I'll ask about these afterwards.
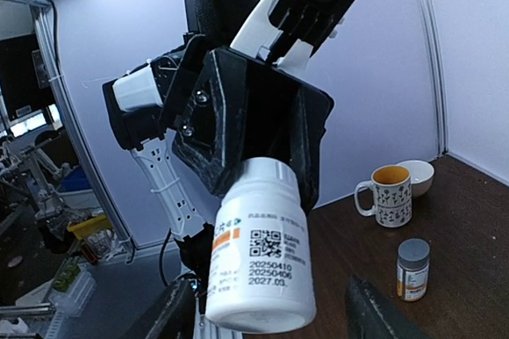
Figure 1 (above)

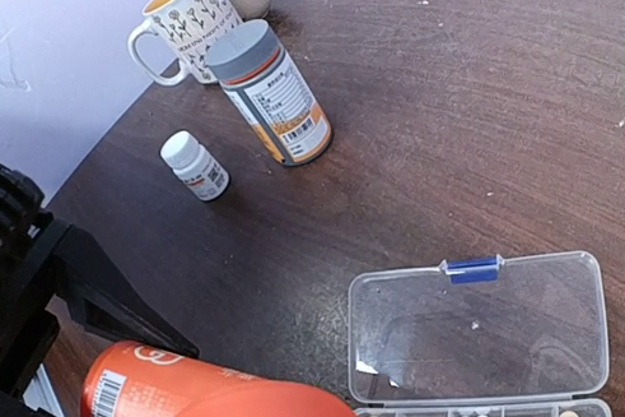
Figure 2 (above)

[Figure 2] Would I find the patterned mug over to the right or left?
left

